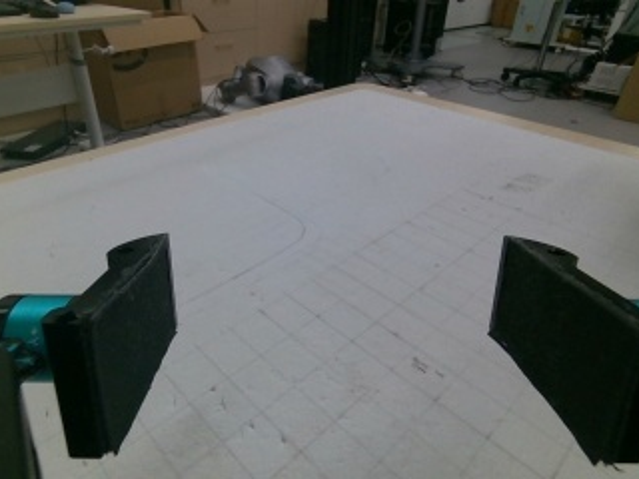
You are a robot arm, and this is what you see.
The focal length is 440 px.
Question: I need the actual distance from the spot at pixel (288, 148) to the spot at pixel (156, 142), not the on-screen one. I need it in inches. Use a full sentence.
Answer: The segment joining the spot at pixel (288, 148) and the spot at pixel (156, 142) has a length of 5.2 inches.

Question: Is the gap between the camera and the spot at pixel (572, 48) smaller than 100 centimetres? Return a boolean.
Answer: false

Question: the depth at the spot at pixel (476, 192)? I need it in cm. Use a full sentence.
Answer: The z-distance from the camera to the spot at pixel (476, 192) is 36.6 centimetres.

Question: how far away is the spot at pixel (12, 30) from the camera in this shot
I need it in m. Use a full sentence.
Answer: From the viewpoint of this photo, the spot at pixel (12, 30) is 1.150 metres away.

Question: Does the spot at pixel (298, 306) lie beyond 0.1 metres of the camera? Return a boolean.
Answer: true

